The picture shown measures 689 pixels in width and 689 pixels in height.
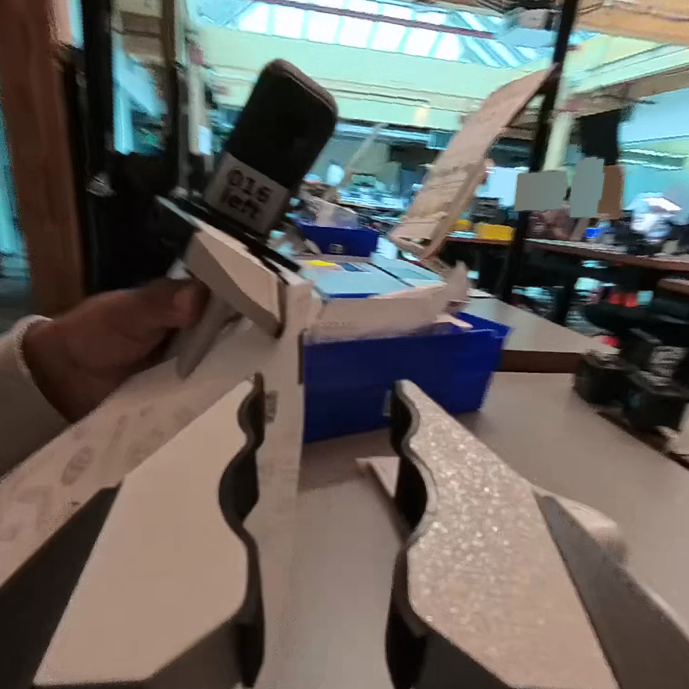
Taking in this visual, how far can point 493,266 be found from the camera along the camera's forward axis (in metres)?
4.582

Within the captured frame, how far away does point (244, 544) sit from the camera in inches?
3.08

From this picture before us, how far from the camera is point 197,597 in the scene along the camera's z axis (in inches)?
2.67

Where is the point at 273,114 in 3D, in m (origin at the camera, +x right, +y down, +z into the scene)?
(-0.037, -0.113, 0.293)

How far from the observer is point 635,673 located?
0.195 ft

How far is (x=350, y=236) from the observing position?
6.566ft

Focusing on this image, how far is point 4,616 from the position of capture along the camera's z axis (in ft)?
0.211

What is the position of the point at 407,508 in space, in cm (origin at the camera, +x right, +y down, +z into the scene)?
(1.3, 3.5, 10.5)

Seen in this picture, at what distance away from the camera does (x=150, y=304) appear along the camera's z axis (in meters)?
0.245

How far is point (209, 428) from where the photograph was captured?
10.7 centimetres

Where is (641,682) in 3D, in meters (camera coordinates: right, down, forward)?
(0.036, 0.041, 0.058)

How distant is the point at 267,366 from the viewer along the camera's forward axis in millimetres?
179

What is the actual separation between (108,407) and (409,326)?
0.346 metres

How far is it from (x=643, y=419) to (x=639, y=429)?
0.048 ft
